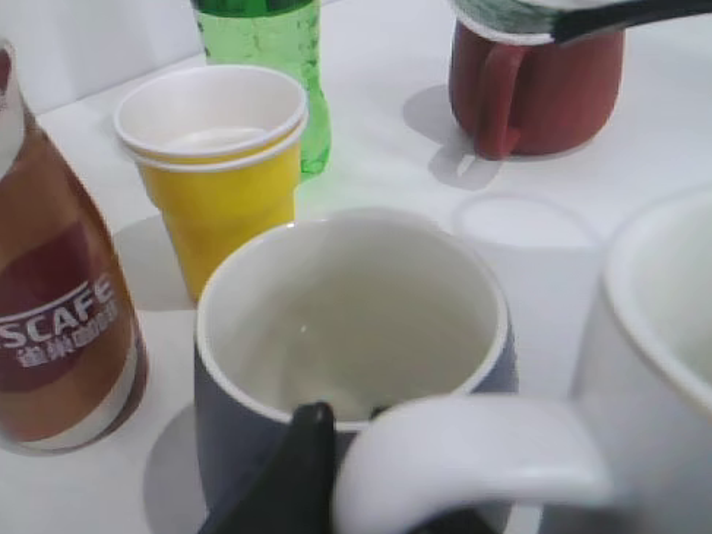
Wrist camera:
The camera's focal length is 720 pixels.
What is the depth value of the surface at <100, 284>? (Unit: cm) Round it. Roughly 22 centimetres from the viewpoint.
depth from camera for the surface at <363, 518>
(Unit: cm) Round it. Maybe 8 centimetres.
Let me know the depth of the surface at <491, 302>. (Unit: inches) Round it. About 7 inches from the camera.
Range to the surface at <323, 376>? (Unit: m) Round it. Its depth is about 0.23 metres.
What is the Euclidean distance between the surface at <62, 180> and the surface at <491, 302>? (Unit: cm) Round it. Roughly 13 centimetres in a straight line.
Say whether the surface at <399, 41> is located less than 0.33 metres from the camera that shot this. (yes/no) No.
